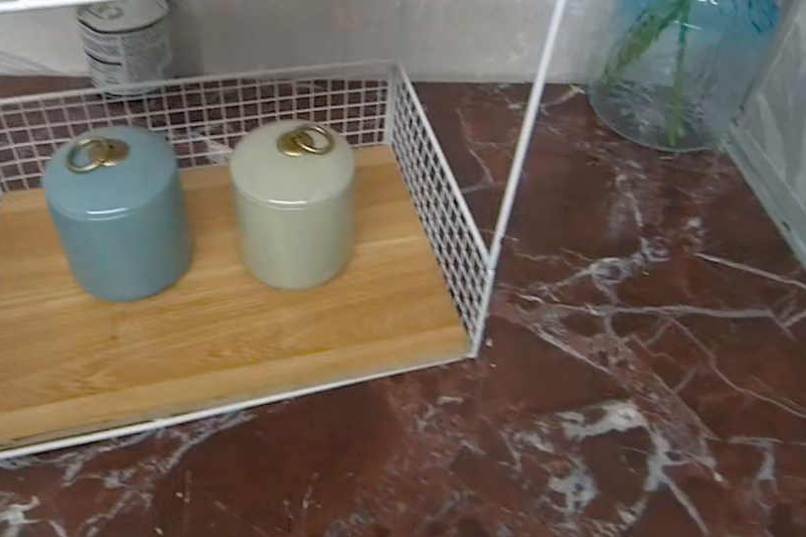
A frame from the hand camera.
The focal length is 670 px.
- length estimate for the off-white canister at x=291, y=168 (inches): 3.9
- the blue-grey canister at x=112, y=185 overall length (inches): 3.9
- width across the off-white canister at x=291, y=168 (inches): 2.7
- 3D distance between the off-white canister at x=291, y=168 and the blue-grey canister at x=112, y=185 (inches): 3.9
- the blue-grey canister at x=112, y=185 z-depth (inches): 14.7
